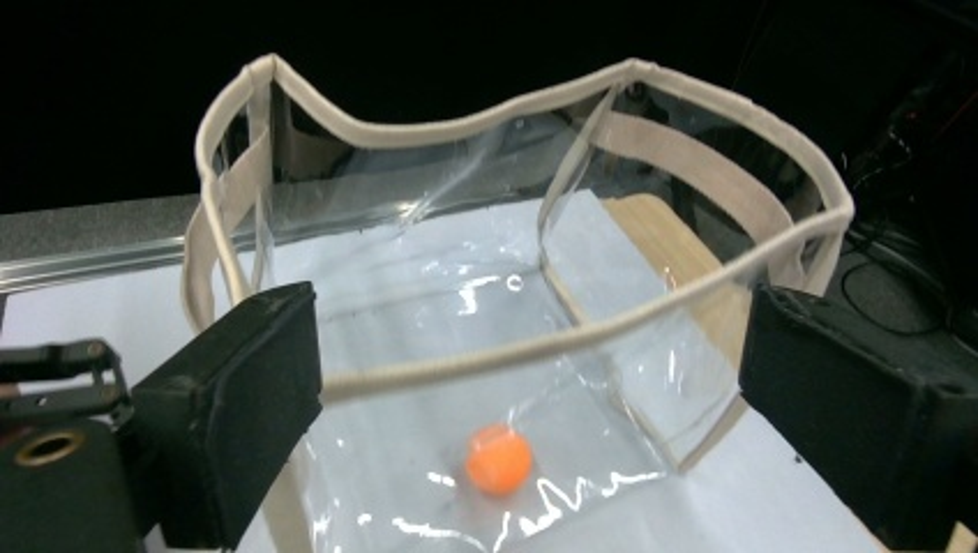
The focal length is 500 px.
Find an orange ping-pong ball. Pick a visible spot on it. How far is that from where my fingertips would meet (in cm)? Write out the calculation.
Where the fingertips would meet: at (527, 305), depth ≈ 11.2 cm
Orange ping-pong ball: at (501, 455), depth ≈ 30.9 cm
Ahead = object depth − fingertip depth = 30.9 − 11.2 = 19.7 cm
Right of the fingertips ≈ 0.0 cm
Down from the fingertips ≈ 10.4 cm
Total distance = √(ahead² + right² + down²) = √(19.7² + 0.0² + 10.4²) = 22.3 cm
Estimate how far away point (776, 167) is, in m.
0.274
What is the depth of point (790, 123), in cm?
131.8
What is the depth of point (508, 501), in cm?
31.2
